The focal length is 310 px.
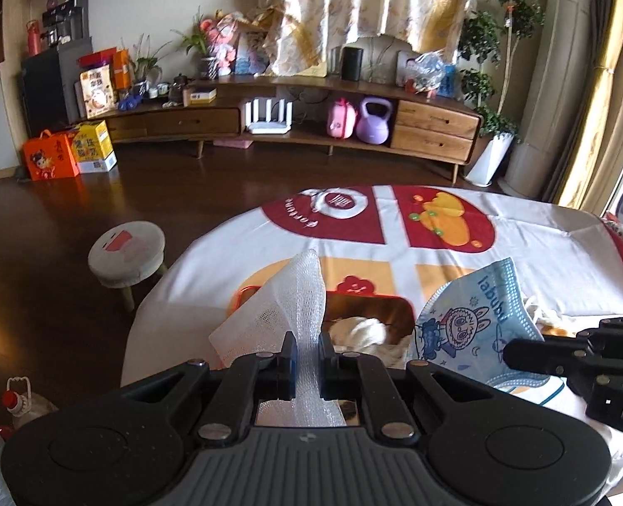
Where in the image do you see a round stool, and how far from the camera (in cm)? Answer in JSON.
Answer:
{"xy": [126, 253], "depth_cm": 85.2}

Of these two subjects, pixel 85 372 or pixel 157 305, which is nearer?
pixel 157 305

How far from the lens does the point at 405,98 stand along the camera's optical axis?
1479mm

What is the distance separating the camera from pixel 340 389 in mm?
94

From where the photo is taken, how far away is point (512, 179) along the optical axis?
1750mm

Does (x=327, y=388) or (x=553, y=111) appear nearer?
(x=327, y=388)

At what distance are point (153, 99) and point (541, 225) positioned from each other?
2022mm

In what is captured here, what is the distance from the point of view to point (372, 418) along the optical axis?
61mm

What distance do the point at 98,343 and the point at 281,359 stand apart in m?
1.044

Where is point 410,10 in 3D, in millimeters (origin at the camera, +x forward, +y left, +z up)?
(1273, -550, 1342)

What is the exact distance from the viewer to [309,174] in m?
1.660

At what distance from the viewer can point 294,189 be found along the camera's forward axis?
5.059ft

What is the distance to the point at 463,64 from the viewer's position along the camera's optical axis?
1.501 metres

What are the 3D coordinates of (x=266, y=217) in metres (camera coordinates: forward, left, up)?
(0.512, 0.075, 0.058)

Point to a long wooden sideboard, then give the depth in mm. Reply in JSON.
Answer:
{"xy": [310, 119], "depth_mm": 1840}

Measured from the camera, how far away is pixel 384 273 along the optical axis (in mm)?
437

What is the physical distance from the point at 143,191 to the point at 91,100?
785mm

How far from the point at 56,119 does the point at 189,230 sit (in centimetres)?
143.0

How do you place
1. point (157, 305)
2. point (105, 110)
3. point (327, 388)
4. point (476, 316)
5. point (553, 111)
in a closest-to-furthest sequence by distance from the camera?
point (327, 388) < point (476, 316) < point (157, 305) < point (553, 111) < point (105, 110)

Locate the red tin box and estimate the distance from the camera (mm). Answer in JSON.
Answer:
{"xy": [367, 300], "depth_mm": 322}
